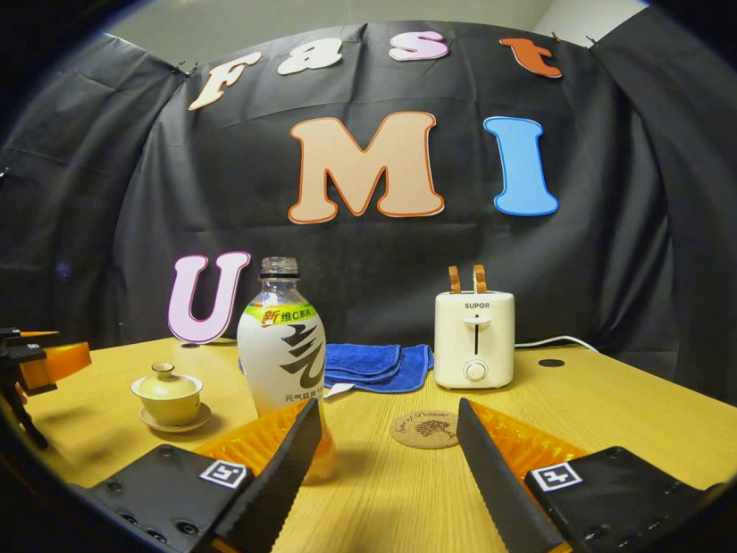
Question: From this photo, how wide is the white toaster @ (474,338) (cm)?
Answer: 12.4 cm

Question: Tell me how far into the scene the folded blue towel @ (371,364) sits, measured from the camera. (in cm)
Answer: 52.1 cm

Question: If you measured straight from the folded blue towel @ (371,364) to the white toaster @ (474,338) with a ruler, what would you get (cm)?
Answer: 21.3 cm

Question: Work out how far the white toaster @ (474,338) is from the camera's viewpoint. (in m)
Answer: 0.415 m

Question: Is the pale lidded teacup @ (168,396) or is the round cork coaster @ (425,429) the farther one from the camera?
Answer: the round cork coaster

